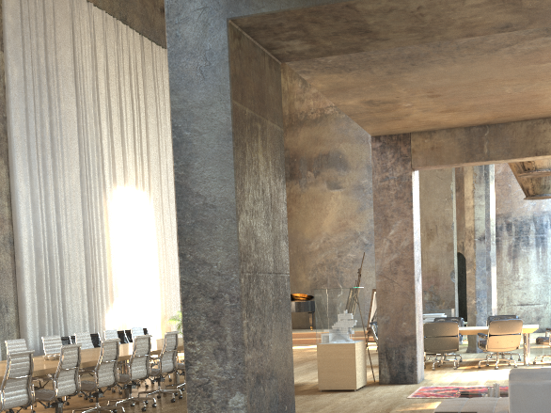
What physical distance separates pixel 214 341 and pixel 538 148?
827cm

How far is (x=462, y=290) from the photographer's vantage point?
86.8ft

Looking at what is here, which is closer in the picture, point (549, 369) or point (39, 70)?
point (549, 369)

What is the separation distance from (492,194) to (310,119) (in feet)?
23.1

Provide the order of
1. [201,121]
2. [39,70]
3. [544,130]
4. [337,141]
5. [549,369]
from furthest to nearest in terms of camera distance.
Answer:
[337,141], [39,70], [544,130], [549,369], [201,121]

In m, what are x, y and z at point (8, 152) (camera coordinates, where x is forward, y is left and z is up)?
(17.64, 5.49, 1.06)

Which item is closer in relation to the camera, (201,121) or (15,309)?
(201,121)

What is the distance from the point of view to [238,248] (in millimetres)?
5557

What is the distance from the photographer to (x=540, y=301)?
25.0 m

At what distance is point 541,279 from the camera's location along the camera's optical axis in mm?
25084

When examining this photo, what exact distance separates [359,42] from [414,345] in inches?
289

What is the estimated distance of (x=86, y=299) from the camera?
64.5ft

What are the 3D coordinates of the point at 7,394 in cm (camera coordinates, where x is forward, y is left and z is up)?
(837, 277, -192)

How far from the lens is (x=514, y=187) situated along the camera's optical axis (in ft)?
83.6

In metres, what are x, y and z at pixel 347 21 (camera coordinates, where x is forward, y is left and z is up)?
(5.85, -0.48, 1.20)

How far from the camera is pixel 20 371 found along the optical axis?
8.51 m

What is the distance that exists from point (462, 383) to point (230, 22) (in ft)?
27.5

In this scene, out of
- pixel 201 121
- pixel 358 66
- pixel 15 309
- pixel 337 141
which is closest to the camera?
pixel 201 121

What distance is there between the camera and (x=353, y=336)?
1758 inches

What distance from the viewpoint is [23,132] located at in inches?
707

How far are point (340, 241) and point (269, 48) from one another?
68.5ft

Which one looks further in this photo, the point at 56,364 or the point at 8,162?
the point at 8,162

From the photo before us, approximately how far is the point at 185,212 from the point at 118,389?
8.12 meters
